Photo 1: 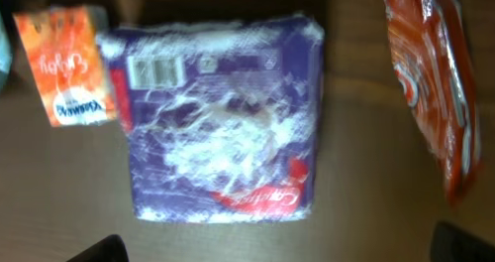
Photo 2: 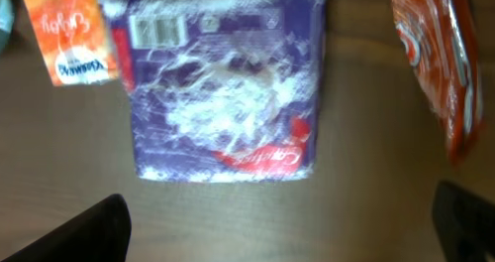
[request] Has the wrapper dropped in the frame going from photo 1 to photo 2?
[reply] no
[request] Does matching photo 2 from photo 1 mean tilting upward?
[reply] no
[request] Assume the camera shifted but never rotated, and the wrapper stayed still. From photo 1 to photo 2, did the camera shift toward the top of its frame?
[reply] no
